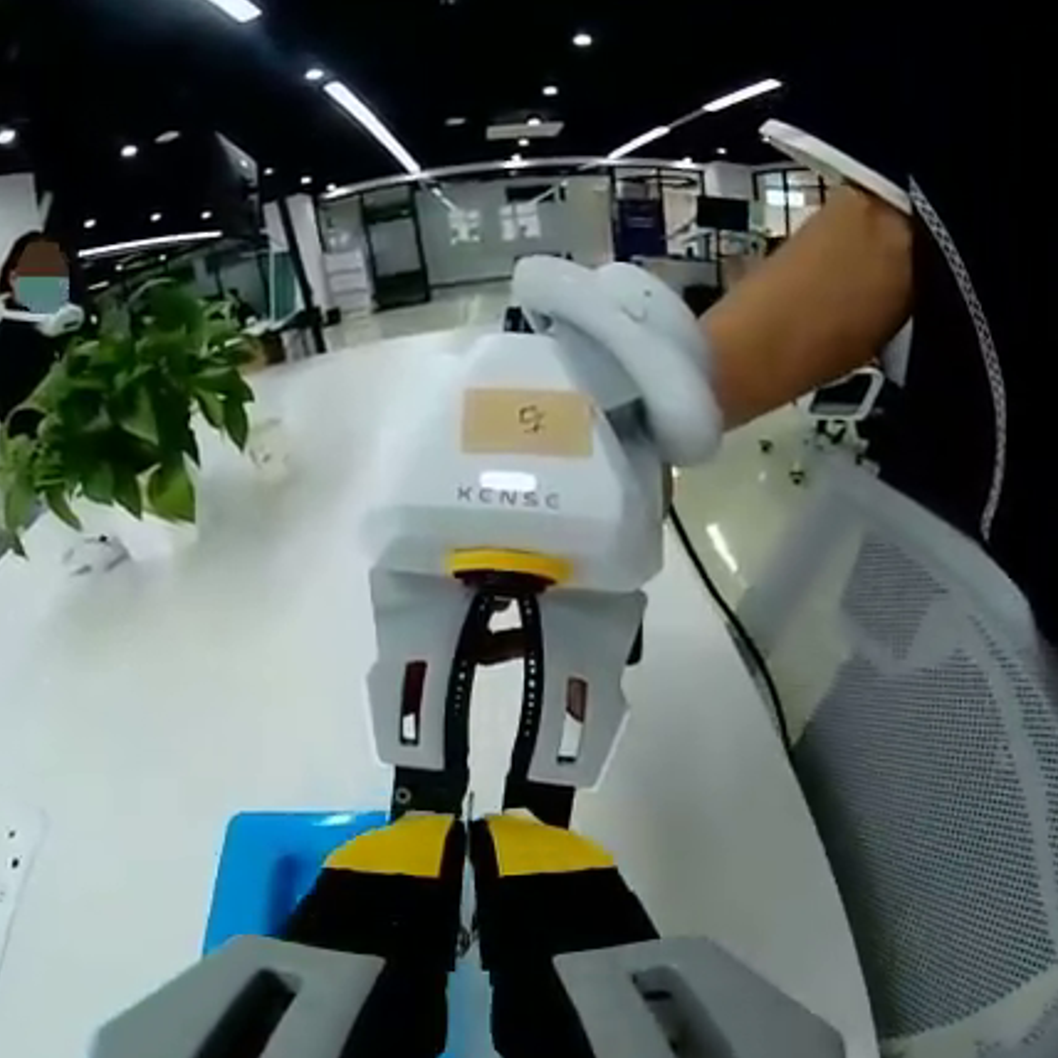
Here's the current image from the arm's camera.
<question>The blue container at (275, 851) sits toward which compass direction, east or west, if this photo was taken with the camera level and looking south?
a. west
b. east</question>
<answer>b. east</answer>
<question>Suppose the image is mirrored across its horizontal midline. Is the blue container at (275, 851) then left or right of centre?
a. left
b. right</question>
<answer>a. left</answer>
